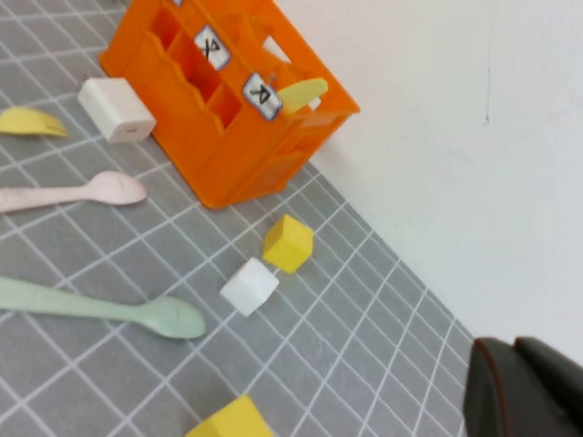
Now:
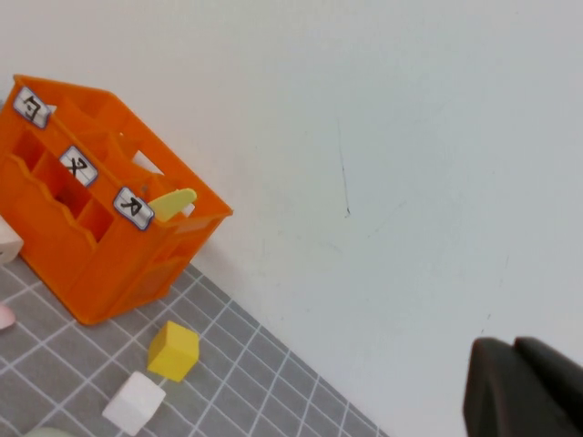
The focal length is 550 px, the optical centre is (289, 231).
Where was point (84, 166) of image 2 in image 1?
[217, 48]
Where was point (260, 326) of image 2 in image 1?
[372, 231]
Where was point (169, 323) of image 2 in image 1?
[286, 217]
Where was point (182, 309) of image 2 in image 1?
[298, 204]
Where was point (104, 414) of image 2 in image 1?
[221, 292]
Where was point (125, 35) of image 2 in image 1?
out of view
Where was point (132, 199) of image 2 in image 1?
[261, 87]
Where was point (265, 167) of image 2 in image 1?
[399, 63]
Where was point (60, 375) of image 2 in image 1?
[184, 252]
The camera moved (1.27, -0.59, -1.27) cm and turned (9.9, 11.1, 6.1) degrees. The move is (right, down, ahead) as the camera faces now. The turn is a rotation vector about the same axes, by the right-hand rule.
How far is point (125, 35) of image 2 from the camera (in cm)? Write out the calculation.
Same point in image 1: out of view, so can't triangulate
Estimated depth ≈ 67.8 cm
